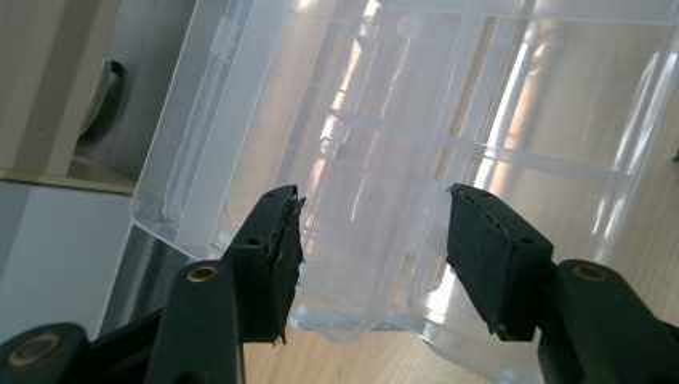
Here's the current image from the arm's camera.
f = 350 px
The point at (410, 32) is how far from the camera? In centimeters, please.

Estimated at 34.4 cm.

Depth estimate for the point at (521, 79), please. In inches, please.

Around 11.9 in.

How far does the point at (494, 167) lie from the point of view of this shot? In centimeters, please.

I'd estimate 30.2 cm.

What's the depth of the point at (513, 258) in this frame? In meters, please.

It's roughly 0.072 m from the lens.

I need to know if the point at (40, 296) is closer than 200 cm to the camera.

yes

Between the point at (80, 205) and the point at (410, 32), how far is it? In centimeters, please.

About 125.6 cm.

